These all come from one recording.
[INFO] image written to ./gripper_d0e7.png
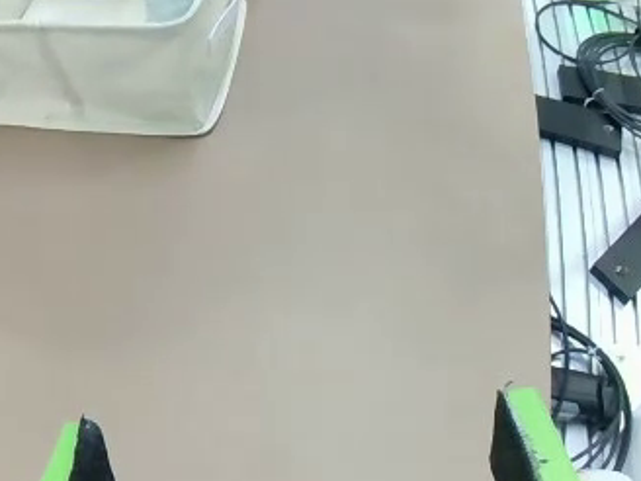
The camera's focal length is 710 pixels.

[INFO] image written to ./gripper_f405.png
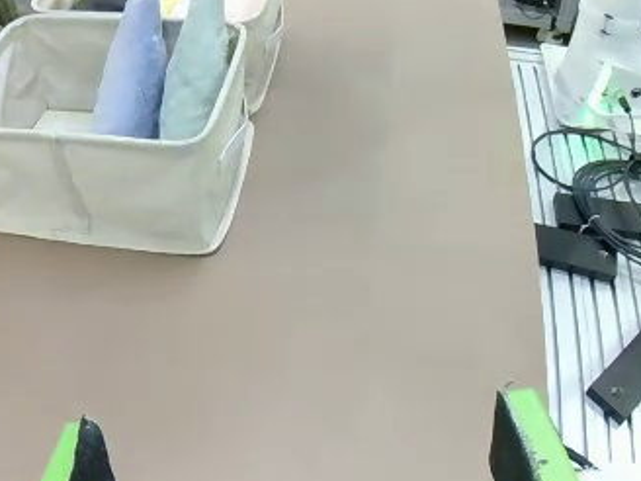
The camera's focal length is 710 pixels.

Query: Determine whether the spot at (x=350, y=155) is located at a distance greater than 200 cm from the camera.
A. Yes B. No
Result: B. No
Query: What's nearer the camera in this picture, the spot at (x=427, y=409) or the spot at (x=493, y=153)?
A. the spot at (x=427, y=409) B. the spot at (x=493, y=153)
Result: A. the spot at (x=427, y=409)
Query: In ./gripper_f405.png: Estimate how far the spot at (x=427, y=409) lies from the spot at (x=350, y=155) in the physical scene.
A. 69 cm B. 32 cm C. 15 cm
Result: B. 32 cm
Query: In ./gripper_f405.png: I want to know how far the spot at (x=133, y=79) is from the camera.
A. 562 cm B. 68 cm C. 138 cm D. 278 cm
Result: B. 68 cm
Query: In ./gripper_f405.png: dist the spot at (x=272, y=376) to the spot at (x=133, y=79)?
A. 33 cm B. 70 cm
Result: A. 33 cm
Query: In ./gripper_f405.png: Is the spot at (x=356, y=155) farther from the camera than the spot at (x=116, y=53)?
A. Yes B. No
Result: A. Yes
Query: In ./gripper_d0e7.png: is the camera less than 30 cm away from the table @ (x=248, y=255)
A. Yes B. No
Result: B. No
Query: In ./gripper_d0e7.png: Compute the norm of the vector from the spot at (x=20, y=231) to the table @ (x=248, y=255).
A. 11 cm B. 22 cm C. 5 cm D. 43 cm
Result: B. 22 cm
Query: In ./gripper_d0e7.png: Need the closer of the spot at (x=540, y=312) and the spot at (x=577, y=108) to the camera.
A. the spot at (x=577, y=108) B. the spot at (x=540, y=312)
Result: B. the spot at (x=540, y=312)
